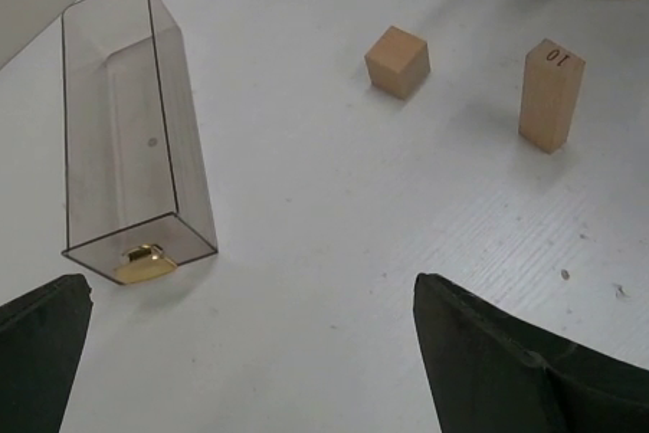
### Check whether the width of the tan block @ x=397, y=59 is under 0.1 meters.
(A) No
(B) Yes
B

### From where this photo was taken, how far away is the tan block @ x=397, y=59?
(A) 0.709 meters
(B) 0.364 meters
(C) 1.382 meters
B

